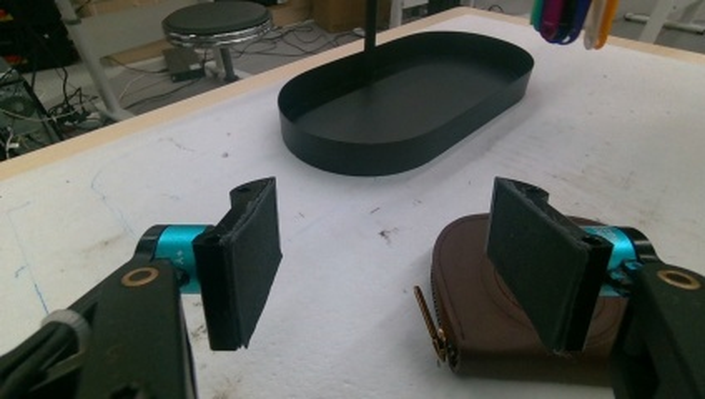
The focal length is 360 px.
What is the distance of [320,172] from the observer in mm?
281

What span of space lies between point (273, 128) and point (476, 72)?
0.831 ft

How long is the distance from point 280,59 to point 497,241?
2188 mm

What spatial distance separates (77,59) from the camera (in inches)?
68.92

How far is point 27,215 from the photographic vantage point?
247 mm

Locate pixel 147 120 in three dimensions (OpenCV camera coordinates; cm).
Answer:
(-20.0, -7.6, 35.2)

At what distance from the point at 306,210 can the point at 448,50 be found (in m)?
0.317

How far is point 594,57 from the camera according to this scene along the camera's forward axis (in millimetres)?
459

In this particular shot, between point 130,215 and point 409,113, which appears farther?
point 409,113

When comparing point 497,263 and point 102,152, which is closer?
point 497,263

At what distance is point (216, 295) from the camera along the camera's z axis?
0.075 m

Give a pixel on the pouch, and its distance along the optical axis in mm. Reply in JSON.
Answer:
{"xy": [489, 331], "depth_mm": 153}

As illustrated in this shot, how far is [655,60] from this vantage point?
0.448m

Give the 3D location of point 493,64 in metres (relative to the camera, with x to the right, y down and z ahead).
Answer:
(0.168, -0.159, 0.424)

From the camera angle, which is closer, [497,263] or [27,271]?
[497,263]

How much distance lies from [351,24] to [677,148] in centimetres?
245.8

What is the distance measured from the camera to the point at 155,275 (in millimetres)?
67

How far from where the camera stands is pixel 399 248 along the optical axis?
0.221m
